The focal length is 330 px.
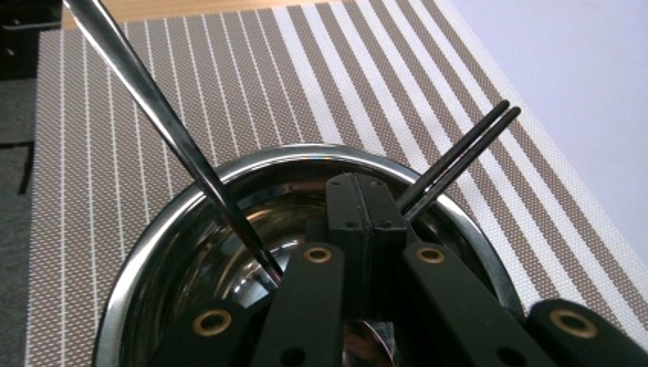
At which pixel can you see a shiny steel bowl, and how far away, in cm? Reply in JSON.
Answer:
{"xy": [187, 211], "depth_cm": 11.8}

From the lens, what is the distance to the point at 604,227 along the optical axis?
0.642 ft

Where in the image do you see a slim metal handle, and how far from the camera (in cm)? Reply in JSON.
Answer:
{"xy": [145, 100], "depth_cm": 11.0}

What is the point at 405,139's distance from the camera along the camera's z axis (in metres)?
0.208

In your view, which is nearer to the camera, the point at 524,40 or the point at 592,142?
the point at 592,142

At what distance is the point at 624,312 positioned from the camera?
0.568ft

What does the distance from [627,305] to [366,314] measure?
0.590ft

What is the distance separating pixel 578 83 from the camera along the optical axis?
0.251m

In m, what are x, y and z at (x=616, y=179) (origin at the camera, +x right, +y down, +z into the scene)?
(0.190, -0.003, 0.213)

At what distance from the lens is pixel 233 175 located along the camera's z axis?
12.6 centimetres

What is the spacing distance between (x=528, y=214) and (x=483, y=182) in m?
0.031

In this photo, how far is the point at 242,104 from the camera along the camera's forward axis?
0.206 meters

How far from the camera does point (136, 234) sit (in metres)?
0.163

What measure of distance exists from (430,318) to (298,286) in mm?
24

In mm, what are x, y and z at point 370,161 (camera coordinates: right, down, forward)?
(19, -9, 137)

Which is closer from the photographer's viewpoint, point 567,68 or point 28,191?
point 567,68

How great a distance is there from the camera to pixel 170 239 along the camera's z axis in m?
0.115

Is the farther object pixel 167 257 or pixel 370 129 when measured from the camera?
pixel 370 129

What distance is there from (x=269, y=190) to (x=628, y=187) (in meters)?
0.231
